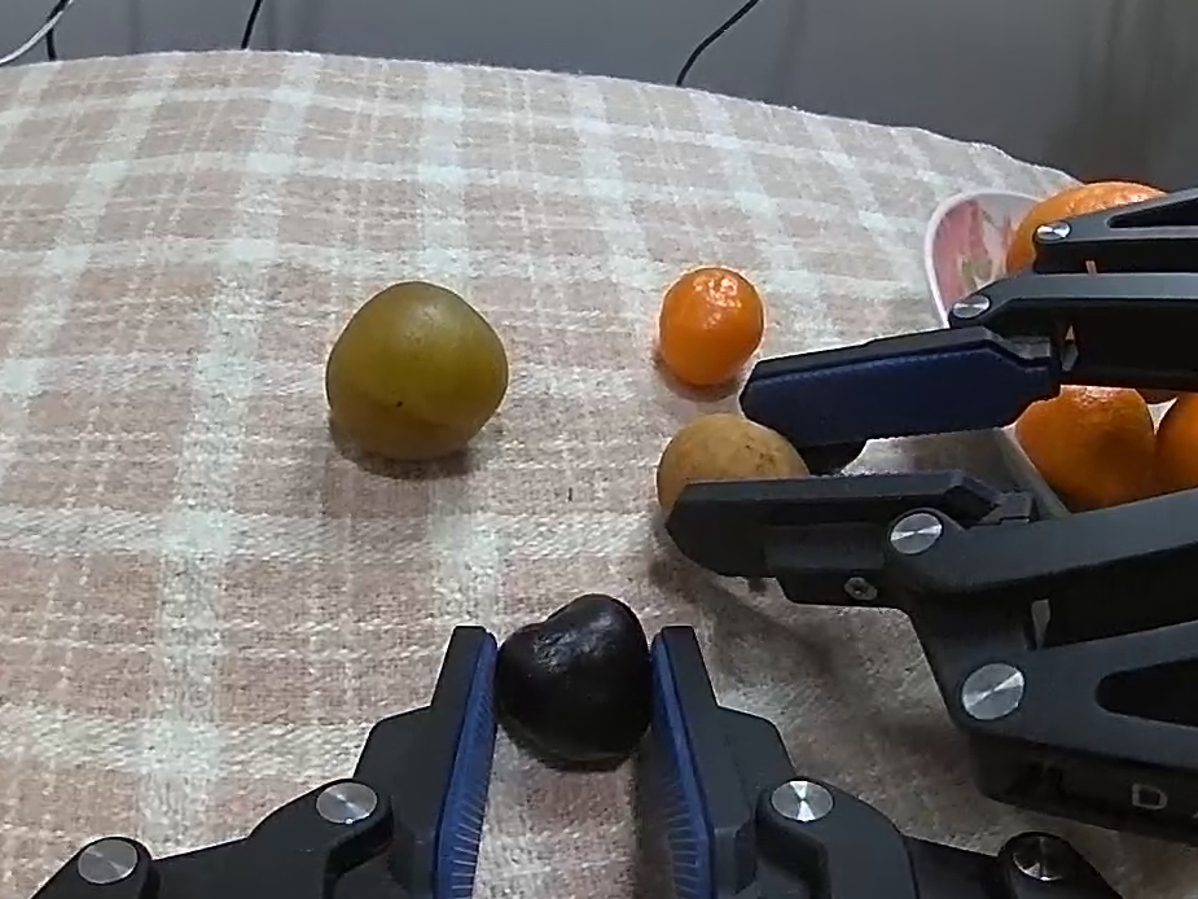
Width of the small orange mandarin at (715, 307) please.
0.9 in.
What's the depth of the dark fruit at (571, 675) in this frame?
4.4 in.
